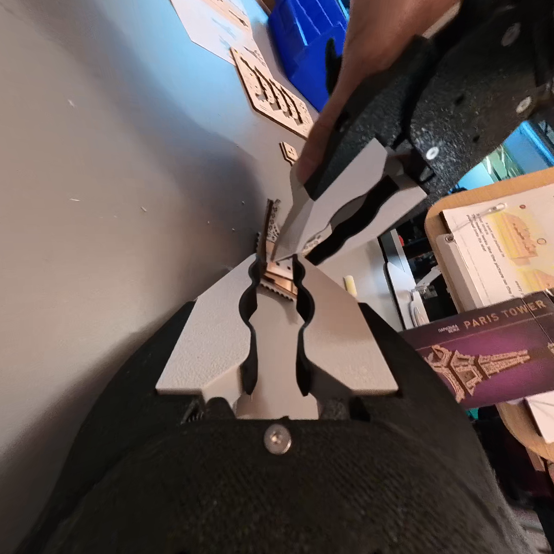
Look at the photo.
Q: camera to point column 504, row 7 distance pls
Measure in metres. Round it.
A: 0.08 metres
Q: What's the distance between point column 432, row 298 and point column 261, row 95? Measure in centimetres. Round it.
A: 191 centimetres
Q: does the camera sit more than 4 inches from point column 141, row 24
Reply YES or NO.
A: YES
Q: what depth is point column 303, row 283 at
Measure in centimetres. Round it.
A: 10 centimetres
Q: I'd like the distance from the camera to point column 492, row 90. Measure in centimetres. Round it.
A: 10 centimetres
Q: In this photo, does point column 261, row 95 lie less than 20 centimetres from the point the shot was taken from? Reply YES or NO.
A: NO
